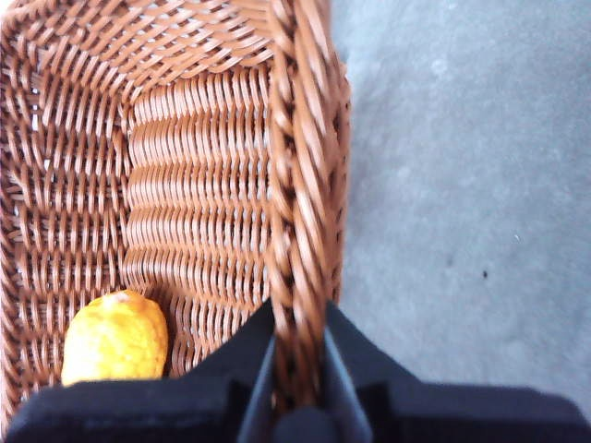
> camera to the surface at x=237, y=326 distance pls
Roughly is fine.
Looks like 18 centimeters.
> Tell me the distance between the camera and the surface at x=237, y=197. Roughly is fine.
It's roughly 19 centimeters from the lens.
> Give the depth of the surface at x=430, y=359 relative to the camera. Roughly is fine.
Around 29 centimeters.
